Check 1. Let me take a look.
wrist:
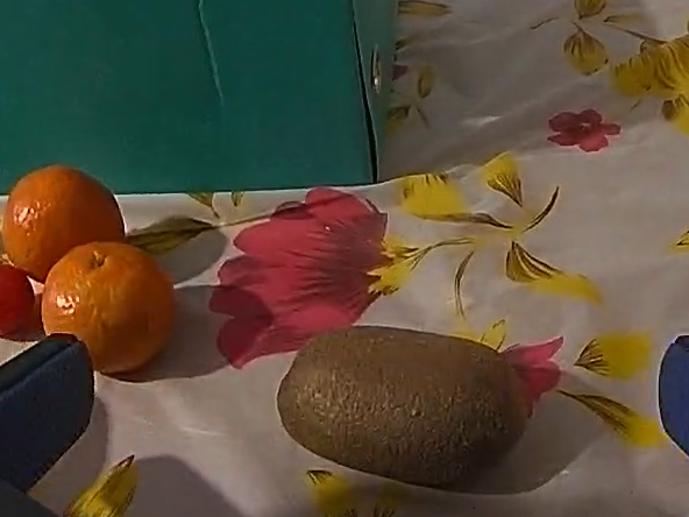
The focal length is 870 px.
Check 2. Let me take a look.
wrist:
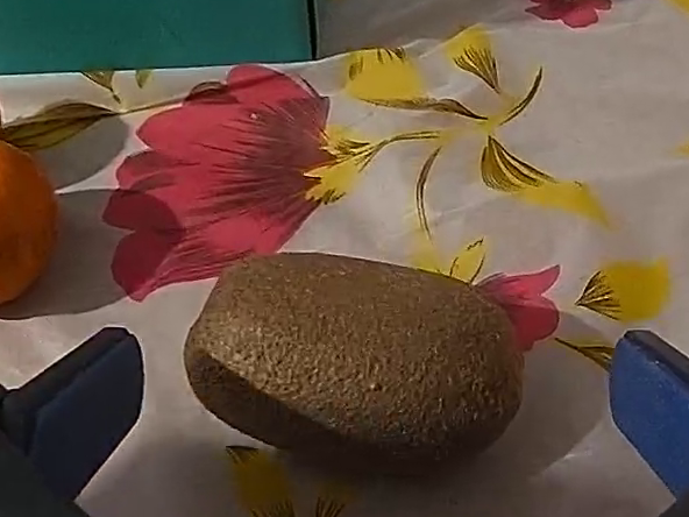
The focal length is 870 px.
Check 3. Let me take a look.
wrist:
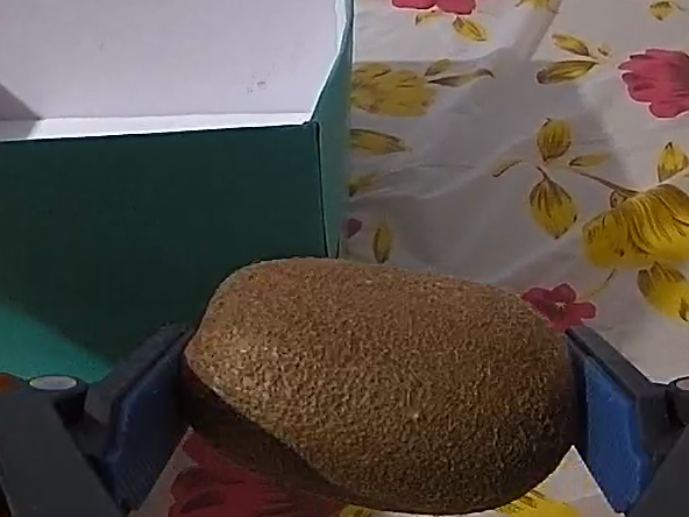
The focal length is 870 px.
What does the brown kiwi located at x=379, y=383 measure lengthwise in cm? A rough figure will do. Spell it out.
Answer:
six centimetres
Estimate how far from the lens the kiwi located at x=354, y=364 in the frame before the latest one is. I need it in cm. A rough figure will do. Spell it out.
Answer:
fifteen centimetres
